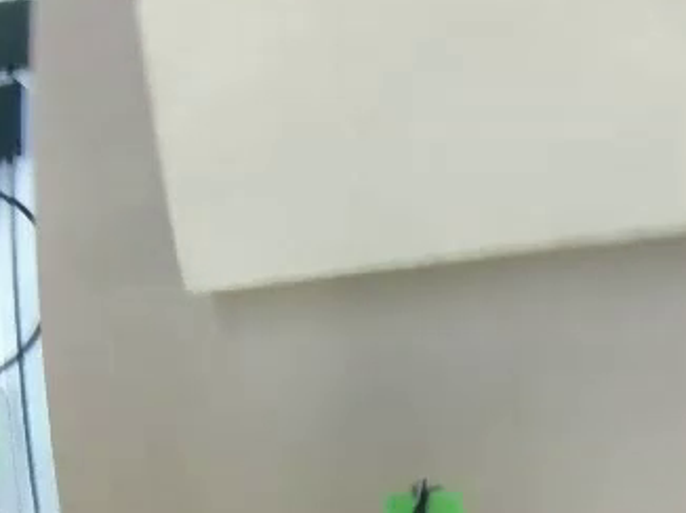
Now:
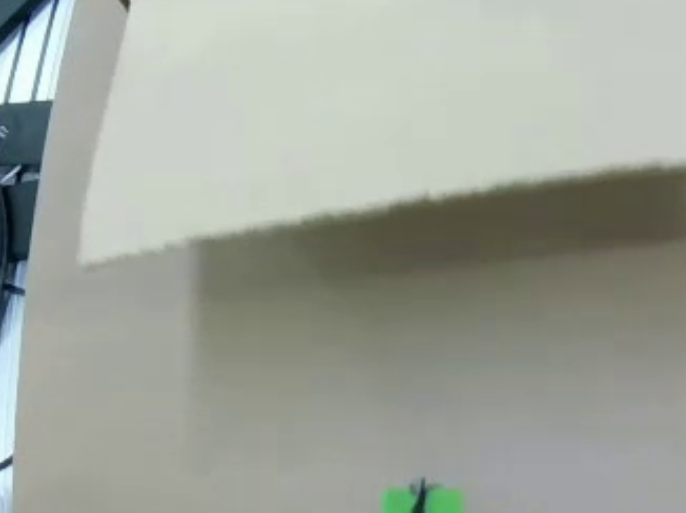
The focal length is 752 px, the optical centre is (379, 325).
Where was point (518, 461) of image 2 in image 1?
[491, 382]
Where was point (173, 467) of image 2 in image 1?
[195, 396]
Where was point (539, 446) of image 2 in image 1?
[508, 370]
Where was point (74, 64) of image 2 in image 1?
out of view
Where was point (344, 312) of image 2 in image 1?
hidden
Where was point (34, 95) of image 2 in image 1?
out of view
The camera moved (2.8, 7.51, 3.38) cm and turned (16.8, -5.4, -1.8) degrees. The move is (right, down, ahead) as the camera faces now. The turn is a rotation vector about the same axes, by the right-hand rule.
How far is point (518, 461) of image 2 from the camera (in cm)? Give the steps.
Same point in image 1: (491, 382)
Lens distortion: small
Corrected for the turn = (491, 382) rotated by (-16.8, 5.4, 1.8) degrees = (570, 625)
Shift in y = 625 - 461 = 164 px
Pixels from centre = 625 - 325 = 300 px
Depth = (focal length * move down - pixels from centre * move ahead) / shift = (752 * 7.51 - 300 * 3.38) / 164 = (5647.52 - 1014) / 164 = 4633.52 / 164 = 28.3 cm
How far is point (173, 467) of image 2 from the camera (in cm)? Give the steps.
Same point in image 1: (195, 396)
Lens distortion: too large to triangulate
Depth by eye: about 30.7 cm
